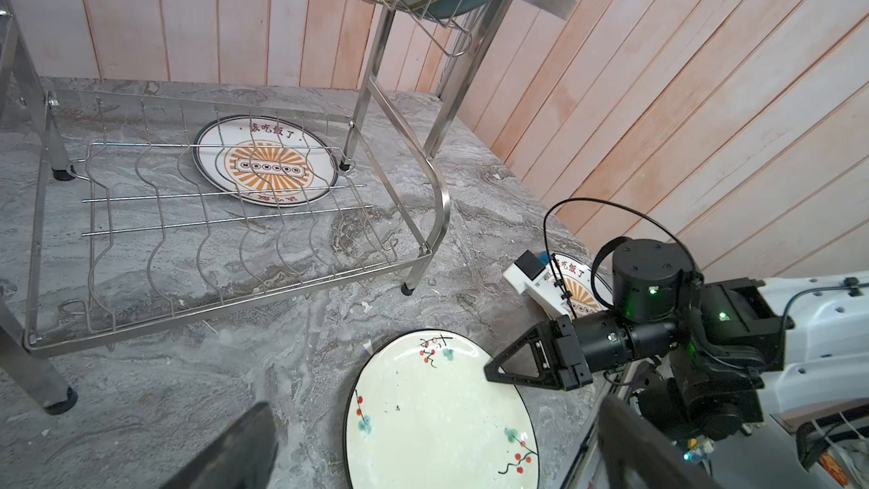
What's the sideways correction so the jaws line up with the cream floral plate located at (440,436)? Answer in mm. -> 8 mm to the right or so.
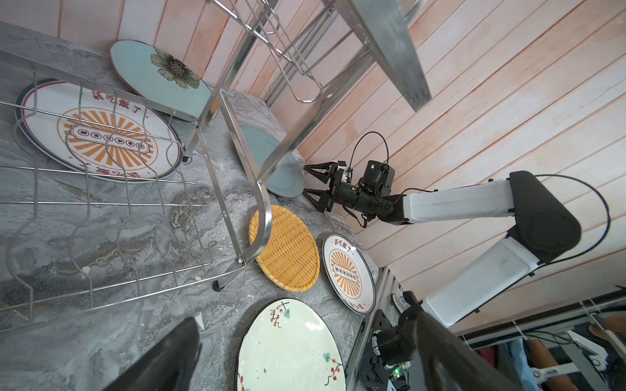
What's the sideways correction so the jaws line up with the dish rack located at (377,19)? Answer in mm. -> 30 mm to the right or so.
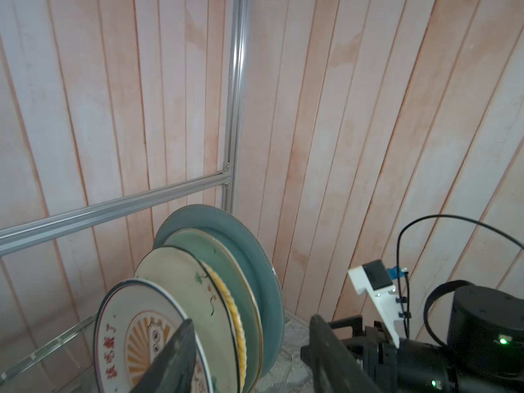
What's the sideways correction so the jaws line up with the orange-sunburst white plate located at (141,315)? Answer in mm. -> 119 mm to the left or so.
